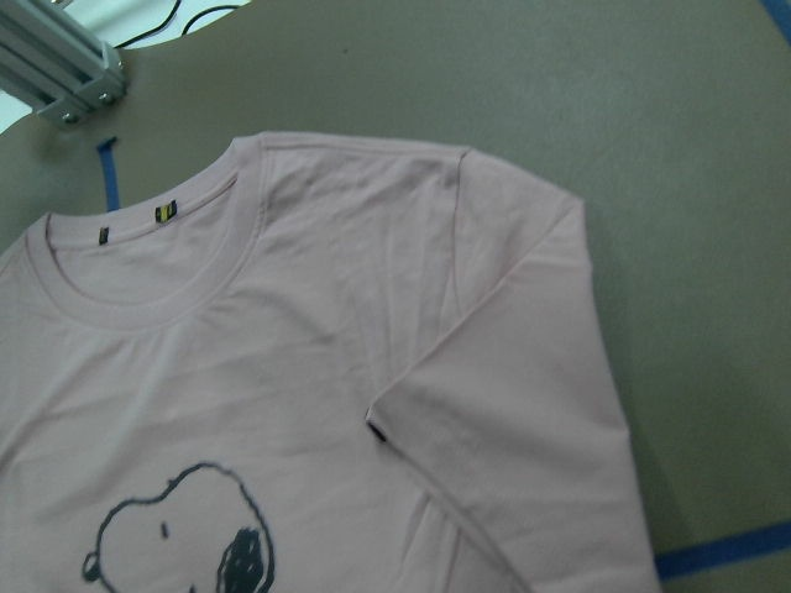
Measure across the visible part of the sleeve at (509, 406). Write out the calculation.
True size ~ 11.5 cm
Opposite edges: (376, 434), (613, 385)
Apparent size = sqrt((613 - 376)**2 + (434 - 385)**2) = 242 px
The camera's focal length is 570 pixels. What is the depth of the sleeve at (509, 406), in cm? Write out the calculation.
Distance = focal length * true size / apparent size = 570 * 11.5 / 242 = 27.1 cm
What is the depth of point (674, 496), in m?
0.24
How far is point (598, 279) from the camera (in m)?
0.28
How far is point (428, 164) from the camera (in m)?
0.32
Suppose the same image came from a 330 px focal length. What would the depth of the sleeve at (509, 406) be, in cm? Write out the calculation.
Distance = focal length * true size / apparent size = 330 * 11.5 / 242 = 15.7 cm
